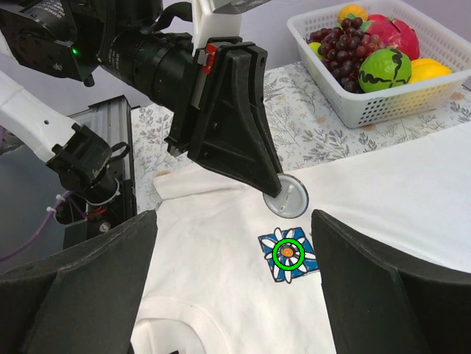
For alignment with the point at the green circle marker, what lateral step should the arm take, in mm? Roughly 79mm to the right for the point at the green circle marker.
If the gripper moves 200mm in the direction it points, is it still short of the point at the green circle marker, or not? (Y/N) N
